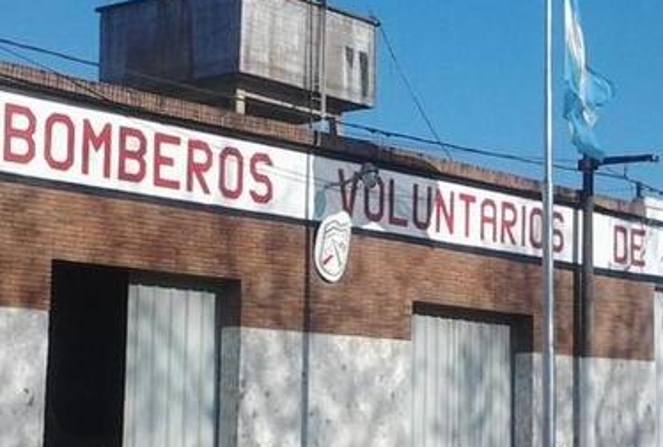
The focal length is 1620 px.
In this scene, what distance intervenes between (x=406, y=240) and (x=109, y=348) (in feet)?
17.9

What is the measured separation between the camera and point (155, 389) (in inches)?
853

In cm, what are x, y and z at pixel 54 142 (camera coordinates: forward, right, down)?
(2000, -339, -98)

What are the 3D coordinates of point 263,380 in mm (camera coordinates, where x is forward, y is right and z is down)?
(22546, -948, 2181)

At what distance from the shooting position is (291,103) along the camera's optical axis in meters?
30.2

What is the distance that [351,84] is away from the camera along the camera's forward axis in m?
30.9

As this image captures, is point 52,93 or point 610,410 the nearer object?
point 52,93

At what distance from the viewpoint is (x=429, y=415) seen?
25.8m

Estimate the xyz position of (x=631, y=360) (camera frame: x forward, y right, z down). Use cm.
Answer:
(2915, 545, 249)

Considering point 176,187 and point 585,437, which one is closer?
point 176,187

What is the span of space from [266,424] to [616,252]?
926cm

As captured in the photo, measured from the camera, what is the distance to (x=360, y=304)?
24122 millimetres

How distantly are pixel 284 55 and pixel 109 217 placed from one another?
9.54 meters

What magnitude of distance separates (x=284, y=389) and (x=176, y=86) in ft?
25.6

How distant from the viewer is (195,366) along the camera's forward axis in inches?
876

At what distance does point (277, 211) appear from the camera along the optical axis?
23.0m

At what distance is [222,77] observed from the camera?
29.1m

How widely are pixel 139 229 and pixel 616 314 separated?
1111 centimetres

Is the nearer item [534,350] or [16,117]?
[16,117]

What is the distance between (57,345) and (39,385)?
6.77 feet

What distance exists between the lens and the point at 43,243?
1987 cm
